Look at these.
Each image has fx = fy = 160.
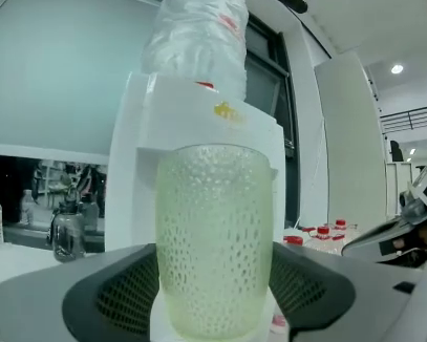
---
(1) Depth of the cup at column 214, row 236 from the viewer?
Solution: The depth is 2.7 in.
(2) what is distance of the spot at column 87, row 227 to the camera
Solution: Somewhere near 26.5 in.
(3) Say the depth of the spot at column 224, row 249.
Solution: 2.7 in, roughly.
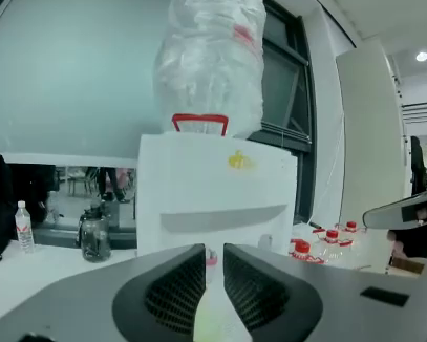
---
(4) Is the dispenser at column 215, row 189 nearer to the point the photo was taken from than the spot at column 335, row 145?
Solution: yes
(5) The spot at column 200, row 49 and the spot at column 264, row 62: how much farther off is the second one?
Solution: I'd say 35.2 in.
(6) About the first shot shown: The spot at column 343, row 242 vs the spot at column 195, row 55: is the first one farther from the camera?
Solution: yes
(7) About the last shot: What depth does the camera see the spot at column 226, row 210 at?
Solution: About 8.8 in.
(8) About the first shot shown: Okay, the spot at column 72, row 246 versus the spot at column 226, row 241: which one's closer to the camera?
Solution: Pretty sure it's the spot at column 226, row 241.
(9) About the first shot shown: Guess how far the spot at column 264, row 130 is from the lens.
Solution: It's about 10.3 in away.
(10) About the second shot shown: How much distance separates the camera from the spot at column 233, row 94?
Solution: It's about 10.7 in away.
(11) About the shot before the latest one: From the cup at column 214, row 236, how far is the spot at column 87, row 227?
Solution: My estimate is 36.6 in.
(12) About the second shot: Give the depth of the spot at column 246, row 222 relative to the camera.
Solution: Depth: 10.9 in.
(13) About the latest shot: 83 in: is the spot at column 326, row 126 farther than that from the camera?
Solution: no
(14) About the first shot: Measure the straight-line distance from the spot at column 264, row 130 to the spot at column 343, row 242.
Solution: That's roughly 28.9 in.
